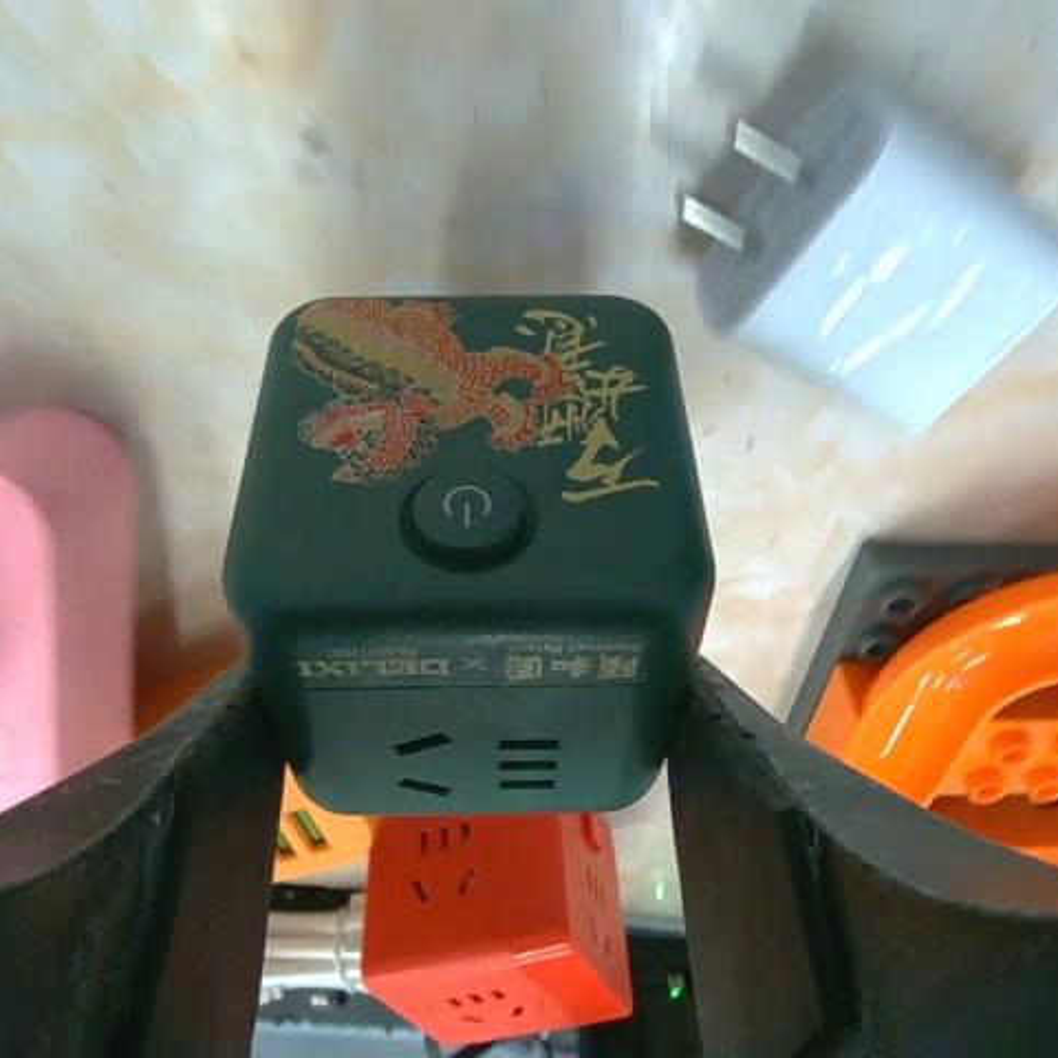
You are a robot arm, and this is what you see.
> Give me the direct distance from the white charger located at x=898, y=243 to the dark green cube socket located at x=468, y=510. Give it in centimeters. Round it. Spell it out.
Eight centimetres.
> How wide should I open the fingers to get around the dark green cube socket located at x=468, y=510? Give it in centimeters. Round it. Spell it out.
Five centimetres.
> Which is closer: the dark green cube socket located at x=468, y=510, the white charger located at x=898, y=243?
The dark green cube socket.
